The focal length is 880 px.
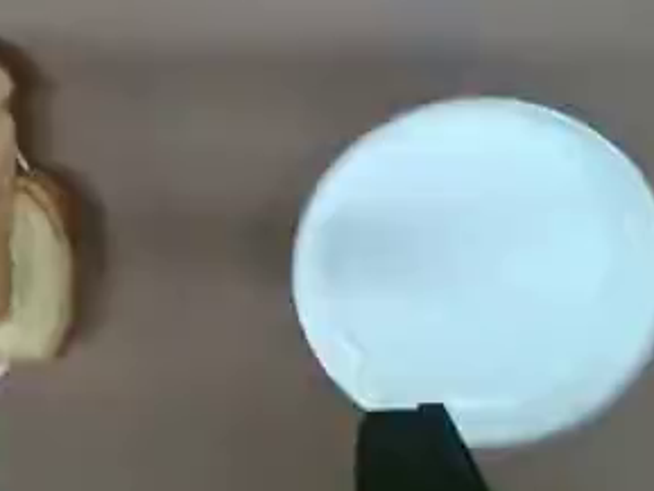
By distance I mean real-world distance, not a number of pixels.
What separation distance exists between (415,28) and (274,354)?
0.630 ft

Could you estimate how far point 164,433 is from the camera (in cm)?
51.1

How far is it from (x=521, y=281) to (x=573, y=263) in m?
0.027

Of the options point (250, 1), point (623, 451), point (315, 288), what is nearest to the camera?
point (250, 1)

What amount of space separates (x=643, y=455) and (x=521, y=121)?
0.201 m

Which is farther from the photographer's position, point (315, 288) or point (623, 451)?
point (623, 451)

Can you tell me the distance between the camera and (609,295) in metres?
0.469

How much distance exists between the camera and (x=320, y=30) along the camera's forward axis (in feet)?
1.425

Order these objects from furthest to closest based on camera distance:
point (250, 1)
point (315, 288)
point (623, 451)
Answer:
point (623, 451), point (315, 288), point (250, 1)

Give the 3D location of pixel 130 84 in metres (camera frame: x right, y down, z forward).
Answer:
(-0.103, -0.084, 0.445)

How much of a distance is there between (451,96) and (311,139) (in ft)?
0.243

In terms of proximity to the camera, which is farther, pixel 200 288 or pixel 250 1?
pixel 200 288

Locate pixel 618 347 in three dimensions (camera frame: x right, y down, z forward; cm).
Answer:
(14.8, 5.1, 47.4)

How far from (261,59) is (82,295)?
0.166 meters

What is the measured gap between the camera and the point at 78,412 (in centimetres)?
50.8

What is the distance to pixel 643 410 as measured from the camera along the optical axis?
0.497m

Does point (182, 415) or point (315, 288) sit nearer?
point (315, 288)

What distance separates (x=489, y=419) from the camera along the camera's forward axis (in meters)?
0.490

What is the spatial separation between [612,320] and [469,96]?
0.138m

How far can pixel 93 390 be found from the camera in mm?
503

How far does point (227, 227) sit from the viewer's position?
46.9 centimetres

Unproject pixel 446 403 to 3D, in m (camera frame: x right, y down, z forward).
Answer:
(0.063, 0.084, 0.490)

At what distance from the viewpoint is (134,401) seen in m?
0.504
